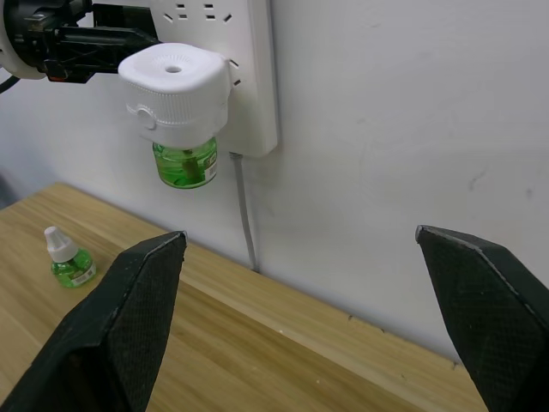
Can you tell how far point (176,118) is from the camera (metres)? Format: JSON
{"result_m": 0.194}
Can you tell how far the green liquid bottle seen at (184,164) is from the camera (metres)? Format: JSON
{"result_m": 0.231}
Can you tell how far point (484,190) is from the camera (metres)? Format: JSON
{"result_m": 0.220}
